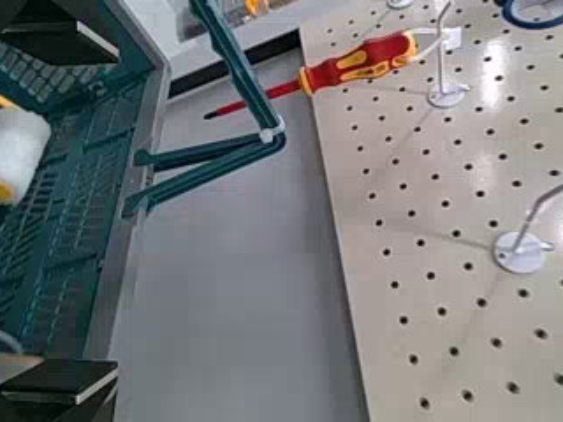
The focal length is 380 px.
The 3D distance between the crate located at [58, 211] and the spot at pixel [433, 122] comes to 33 cm.
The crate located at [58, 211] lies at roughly 31 cm from the camera.
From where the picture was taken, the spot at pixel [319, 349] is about 33 cm away.
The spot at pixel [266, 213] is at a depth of 42 cm.
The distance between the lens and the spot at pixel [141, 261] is 47 cm.
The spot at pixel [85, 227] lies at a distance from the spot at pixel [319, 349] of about 21 cm.
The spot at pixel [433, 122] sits 36 cm from the camera.
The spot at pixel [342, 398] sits 30 cm from the camera.
